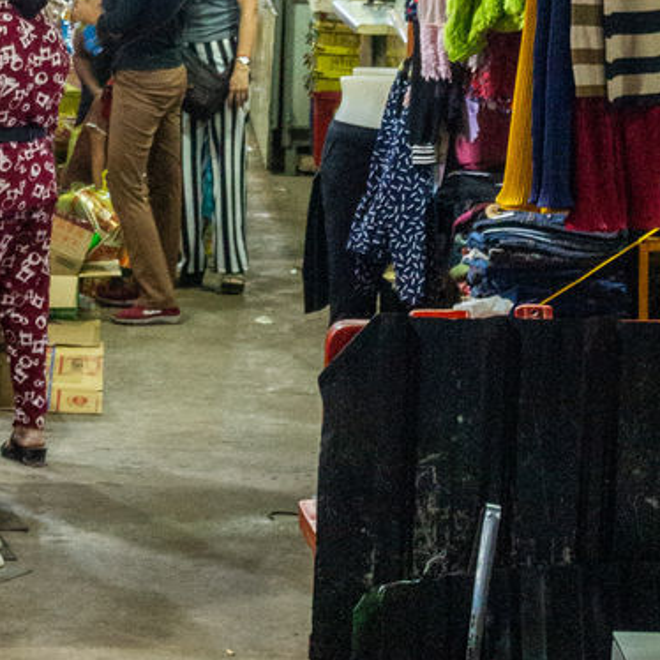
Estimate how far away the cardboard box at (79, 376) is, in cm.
811.7
